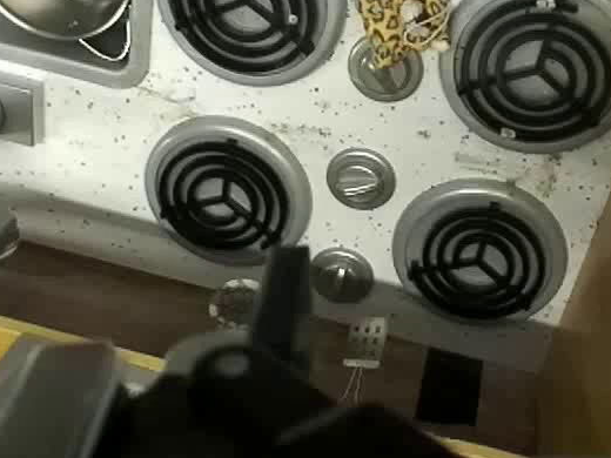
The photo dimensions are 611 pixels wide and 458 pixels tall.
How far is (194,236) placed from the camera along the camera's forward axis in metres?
0.731

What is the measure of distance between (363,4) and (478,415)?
0.336 metres

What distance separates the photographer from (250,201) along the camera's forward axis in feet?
2.288

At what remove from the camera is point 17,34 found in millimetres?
684

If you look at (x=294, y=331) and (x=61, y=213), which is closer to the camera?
(x=294, y=331)

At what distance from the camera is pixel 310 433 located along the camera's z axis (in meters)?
0.107

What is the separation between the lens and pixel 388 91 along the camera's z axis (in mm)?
618

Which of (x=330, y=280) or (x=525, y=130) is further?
(x=330, y=280)

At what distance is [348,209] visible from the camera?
688 mm

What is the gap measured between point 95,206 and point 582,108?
415 mm

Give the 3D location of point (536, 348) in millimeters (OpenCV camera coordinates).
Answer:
(193, 100, 709)

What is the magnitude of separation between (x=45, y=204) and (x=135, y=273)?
0.315 feet

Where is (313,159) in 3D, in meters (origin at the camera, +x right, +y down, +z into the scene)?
(0.007, -0.055, 0.671)

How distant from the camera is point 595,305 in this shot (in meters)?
0.603

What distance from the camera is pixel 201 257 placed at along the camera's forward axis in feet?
2.450

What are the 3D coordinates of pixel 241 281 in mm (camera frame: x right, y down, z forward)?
(-53, 44, 754)

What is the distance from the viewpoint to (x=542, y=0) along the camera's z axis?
54.2 cm

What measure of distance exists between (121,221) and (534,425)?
15.12 inches

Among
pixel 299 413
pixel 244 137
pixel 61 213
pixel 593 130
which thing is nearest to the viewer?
pixel 299 413

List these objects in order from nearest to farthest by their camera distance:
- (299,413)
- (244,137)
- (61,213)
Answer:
1. (299,413)
2. (244,137)
3. (61,213)

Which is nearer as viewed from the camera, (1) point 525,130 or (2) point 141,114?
(1) point 525,130

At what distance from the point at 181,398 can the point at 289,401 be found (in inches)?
0.54

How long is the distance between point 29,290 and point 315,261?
24.0 centimetres
